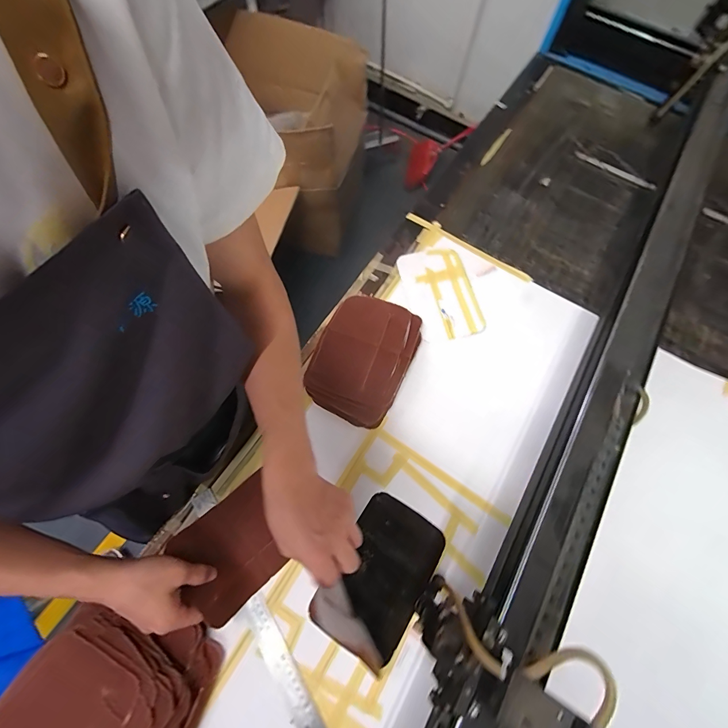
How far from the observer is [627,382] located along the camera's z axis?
51.7 centimetres

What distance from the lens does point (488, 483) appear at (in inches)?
22.54

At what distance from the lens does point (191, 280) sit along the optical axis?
0.271 m

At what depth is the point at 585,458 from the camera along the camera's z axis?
0.430 m

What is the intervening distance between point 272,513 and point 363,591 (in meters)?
0.240

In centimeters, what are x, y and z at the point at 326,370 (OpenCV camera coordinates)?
(-6.4, 1.0, 60.0)

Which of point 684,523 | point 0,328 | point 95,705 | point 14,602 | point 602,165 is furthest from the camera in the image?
point 602,165

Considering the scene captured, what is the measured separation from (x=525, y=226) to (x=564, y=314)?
218 mm

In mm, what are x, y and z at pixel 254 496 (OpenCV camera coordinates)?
(-169, 205, 546)

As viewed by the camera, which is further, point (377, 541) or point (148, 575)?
point (377, 541)

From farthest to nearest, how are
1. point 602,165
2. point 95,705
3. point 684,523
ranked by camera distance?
point 602,165 > point 684,523 > point 95,705

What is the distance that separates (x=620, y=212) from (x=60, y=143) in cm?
97.3

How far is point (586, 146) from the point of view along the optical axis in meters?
0.852

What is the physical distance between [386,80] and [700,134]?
1.511 metres

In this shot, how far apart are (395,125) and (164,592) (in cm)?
206.8

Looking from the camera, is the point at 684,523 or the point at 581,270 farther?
the point at 581,270

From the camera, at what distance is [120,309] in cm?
24.6

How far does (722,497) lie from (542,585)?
0.456 metres

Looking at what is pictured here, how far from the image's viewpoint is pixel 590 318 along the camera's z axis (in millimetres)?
678

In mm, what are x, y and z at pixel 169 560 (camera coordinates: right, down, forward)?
(-229, 231, 416)

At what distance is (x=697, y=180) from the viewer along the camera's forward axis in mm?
595

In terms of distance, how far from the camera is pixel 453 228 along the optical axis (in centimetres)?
75.4

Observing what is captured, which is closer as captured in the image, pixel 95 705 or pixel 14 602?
pixel 95 705
